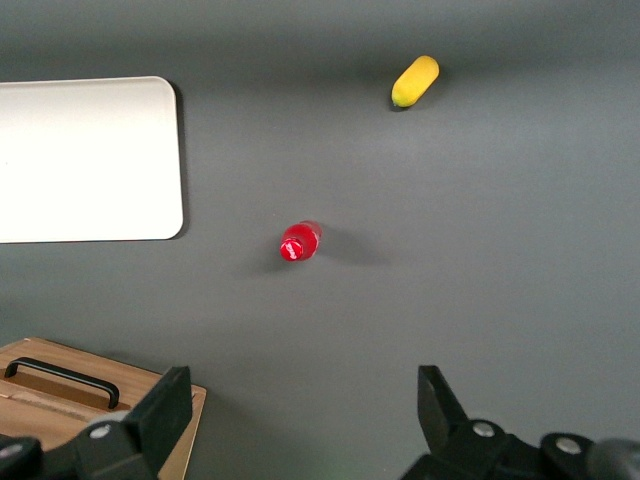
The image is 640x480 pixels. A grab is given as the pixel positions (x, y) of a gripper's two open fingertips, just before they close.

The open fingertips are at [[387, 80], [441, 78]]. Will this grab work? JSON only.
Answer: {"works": true}

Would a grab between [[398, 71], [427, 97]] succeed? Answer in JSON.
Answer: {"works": true}

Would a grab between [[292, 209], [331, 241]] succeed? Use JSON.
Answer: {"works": false, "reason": "misses"}

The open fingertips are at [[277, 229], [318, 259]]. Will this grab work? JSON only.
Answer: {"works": true}

